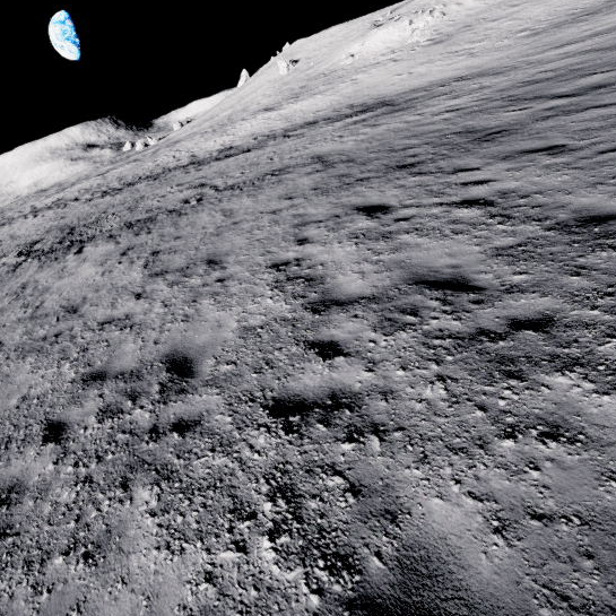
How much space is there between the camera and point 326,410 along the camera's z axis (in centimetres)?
390

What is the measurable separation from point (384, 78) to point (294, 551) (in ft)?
128

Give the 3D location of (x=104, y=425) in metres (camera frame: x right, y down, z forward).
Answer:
(-2.80, 1.60, 4.86)

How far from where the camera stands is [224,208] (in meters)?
13.5

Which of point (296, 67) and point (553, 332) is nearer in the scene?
point (553, 332)

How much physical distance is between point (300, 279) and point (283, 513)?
433cm

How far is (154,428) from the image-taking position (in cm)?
449

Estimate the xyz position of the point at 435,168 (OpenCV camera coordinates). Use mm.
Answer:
(3398, -3750, 9789)

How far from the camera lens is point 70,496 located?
156 inches

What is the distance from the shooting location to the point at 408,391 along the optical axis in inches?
150

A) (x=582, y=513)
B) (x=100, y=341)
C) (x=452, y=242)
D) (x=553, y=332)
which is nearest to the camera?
(x=582, y=513)

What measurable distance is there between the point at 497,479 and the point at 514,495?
143 millimetres

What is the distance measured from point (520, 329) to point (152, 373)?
200 inches

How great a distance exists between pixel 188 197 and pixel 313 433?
17.0 meters

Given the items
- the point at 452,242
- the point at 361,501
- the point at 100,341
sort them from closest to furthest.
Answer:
1. the point at 361,501
2. the point at 452,242
3. the point at 100,341

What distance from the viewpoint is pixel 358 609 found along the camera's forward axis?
240 centimetres

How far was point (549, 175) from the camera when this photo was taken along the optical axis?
726cm

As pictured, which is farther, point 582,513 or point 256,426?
point 256,426

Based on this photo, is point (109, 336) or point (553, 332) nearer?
point (553, 332)

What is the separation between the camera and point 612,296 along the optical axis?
4070 mm

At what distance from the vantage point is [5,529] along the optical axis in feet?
12.6

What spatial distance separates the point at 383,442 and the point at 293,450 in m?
0.88

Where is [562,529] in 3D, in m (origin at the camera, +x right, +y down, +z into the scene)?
(1.61, 1.41, 2.46)
